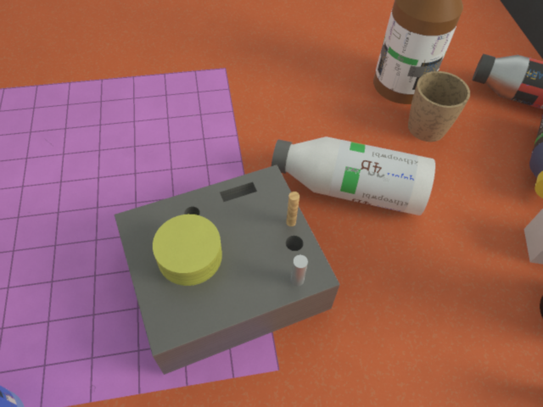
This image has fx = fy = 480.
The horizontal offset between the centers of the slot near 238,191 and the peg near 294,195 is 5.1 centimeters.
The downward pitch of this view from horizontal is 56°.
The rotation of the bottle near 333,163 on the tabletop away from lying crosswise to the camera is 14°.
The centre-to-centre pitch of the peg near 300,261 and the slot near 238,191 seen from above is 9.1 centimeters.
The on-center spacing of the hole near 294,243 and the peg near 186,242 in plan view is 8.0 centimeters.
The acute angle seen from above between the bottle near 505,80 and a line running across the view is 23°.
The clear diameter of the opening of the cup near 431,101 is 4.6 centimeters.
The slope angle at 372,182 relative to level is 52°.
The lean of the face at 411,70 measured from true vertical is 0°.
